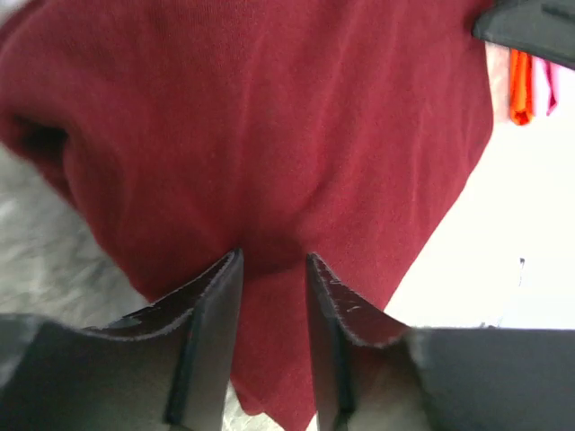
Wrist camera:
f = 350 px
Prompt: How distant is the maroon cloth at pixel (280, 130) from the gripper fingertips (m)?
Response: 0.053

